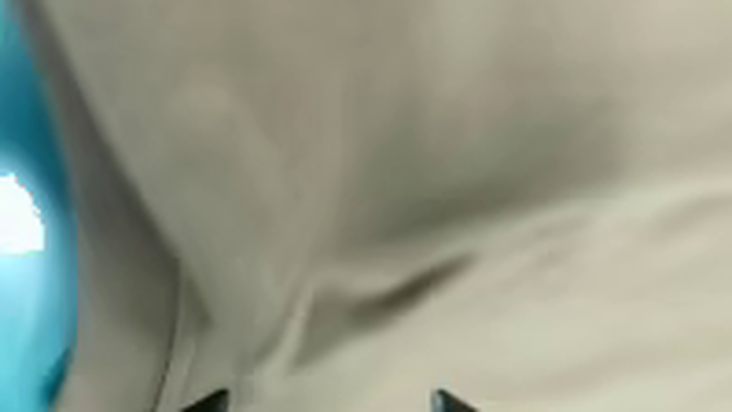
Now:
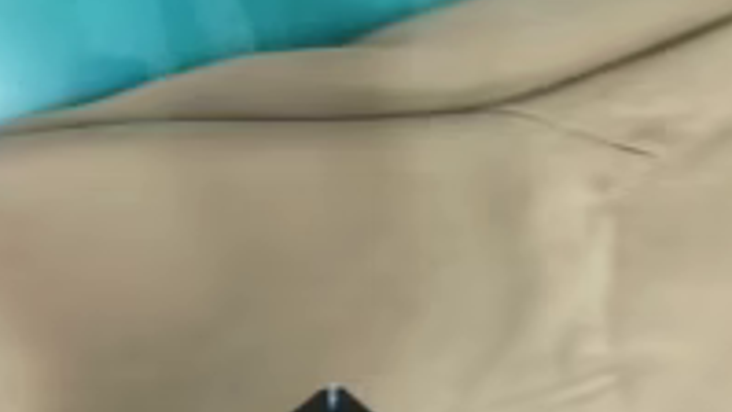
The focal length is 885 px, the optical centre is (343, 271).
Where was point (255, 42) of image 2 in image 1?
out of view
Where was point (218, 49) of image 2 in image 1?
out of view
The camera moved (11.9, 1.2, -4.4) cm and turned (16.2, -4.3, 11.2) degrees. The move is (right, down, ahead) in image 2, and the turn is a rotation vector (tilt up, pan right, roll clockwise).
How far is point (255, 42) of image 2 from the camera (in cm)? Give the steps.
Match in image 1: out of view, so can't triangulate
Depth ≈ 24.3 cm
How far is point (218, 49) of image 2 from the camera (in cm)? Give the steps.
Match in image 1: out of view, so can't triangulate
Depth ≈ 24.0 cm
